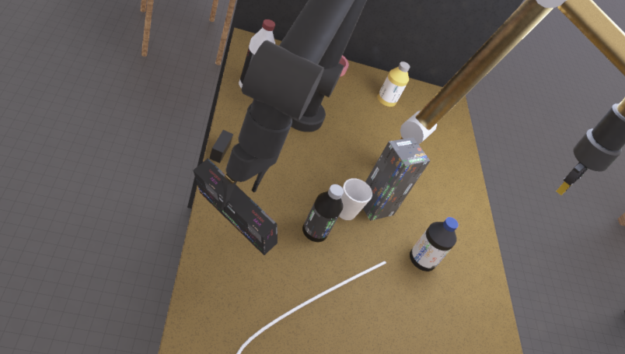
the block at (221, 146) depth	134 cm
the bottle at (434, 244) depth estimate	126 cm
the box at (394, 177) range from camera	127 cm
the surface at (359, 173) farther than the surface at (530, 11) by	39 cm
